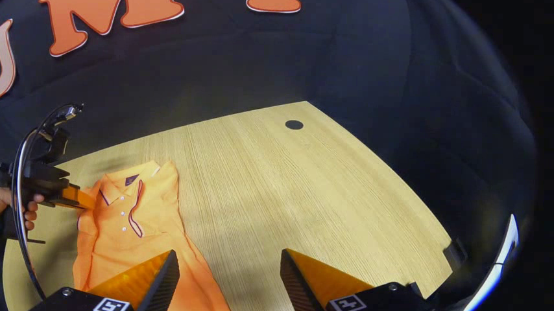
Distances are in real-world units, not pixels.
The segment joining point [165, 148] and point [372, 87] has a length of 0.80 m.
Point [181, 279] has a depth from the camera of 0.23 m.
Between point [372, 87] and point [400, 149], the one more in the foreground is point [372, 87].
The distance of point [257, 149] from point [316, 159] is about 0.15 m.
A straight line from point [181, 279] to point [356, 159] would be 0.46 m long.
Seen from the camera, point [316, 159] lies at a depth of 0.48 m.
